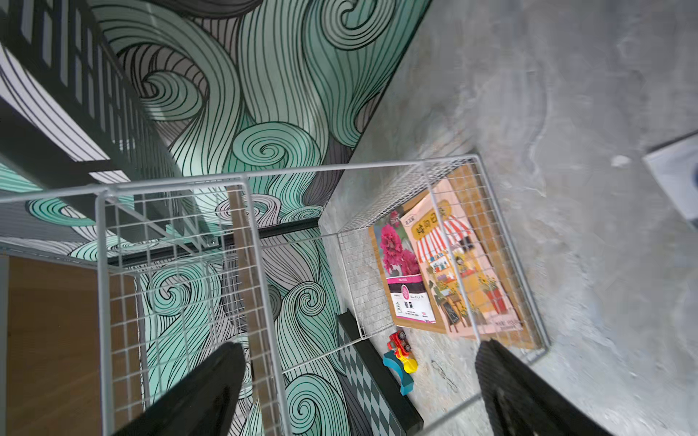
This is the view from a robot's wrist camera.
> the camera and the spot at pixel (644, 122) less than 7 cm apart? Return a boolean.
False
> Distance from camera to the spot at pixel (593, 149): does it exceed 40 cm? Return a boolean.
False
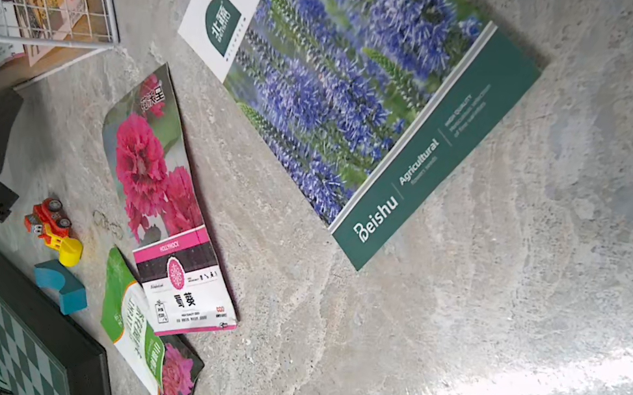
> the camera and the spot at pixel (621, 5) less than 30 cm apart? Return a boolean.
True
> Distance from camera to the spot at pixel (350, 57): does it exceed 40 cm? Return a boolean.
False
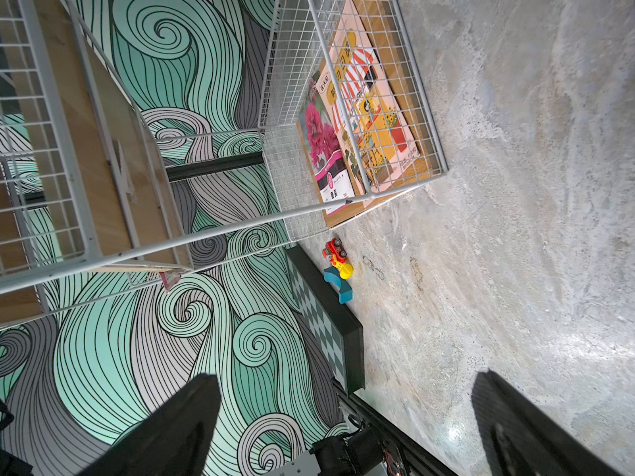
> the camera and the spot at pixel (319, 86) less than 50 cm apart? Return a boolean.
True
> Distance from camera to the spot at pixel (530, 225): does it exceed 7 cm? Return a boolean.
True
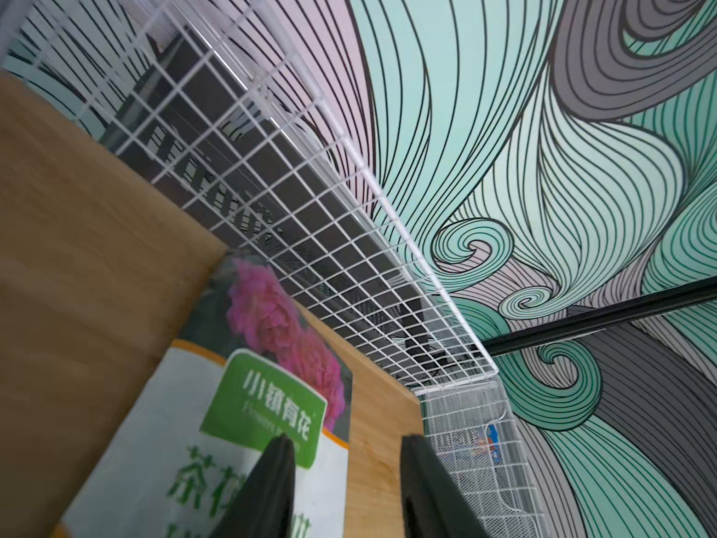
> the camera and the spot at pixel (582, 168) less than 22 cm apart? Return a boolean.
False
> Distance from camera to the spot at pixel (91, 320): does it exceed 14 cm? Return a boolean.
False
